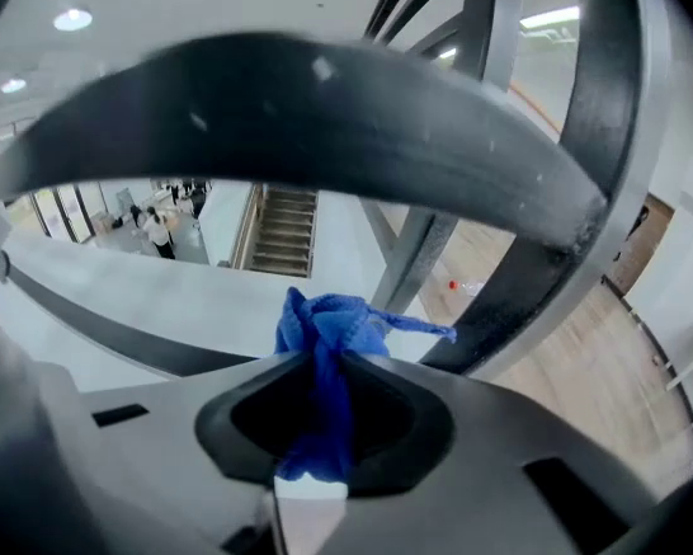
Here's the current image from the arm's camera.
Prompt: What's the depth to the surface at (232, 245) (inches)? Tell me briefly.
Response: From the viewpoint of this photo, the surface at (232, 245) is 112.5 in away.

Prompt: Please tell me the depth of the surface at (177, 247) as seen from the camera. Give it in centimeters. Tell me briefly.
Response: From the viewpoint of this photo, the surface at (177, 247) is 417.1 cm away.

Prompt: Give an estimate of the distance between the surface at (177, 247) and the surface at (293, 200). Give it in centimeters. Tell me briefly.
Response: As the crow flies, the surface at (177, 247) to the surface at (293, 200) is 371.9 cm.

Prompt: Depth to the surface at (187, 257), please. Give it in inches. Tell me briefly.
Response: In this image, the depth of the surface at (187, 257) is roughly 159.9 in.

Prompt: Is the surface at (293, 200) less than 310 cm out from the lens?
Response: No.

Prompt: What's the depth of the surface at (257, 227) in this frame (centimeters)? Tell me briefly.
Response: The estimated depth of the surface at (257, 227) from the camera is 380.6 cm.

